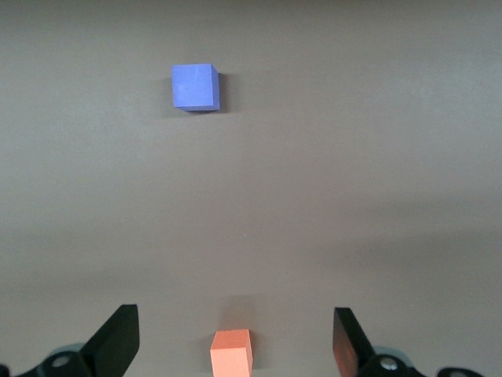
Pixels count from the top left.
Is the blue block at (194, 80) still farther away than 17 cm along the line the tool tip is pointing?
Yes.
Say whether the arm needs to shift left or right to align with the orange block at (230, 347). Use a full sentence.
Measured against the claw, the orange block at (230, 347) lies left.
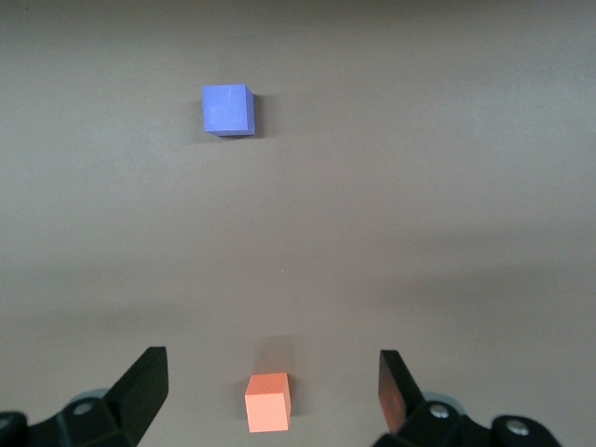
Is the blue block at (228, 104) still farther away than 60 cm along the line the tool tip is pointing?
No.
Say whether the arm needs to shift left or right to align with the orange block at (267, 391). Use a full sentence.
Measured against the claw, the orange block at (267, 391) lies left.
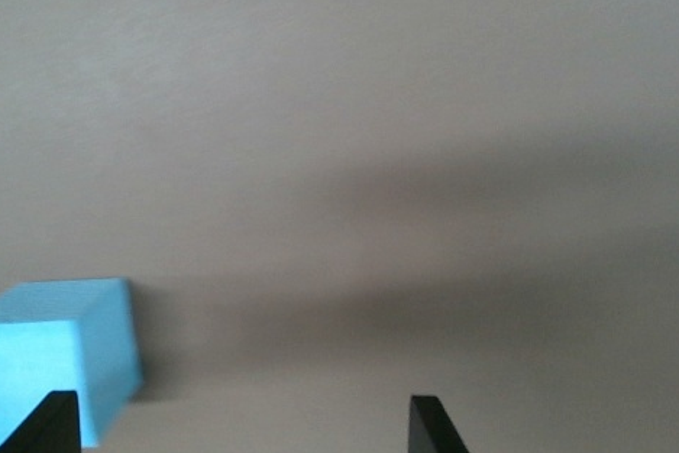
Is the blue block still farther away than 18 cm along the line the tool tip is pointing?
No.
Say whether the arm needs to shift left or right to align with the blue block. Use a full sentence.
Measured against the claw, the blue block lies left.
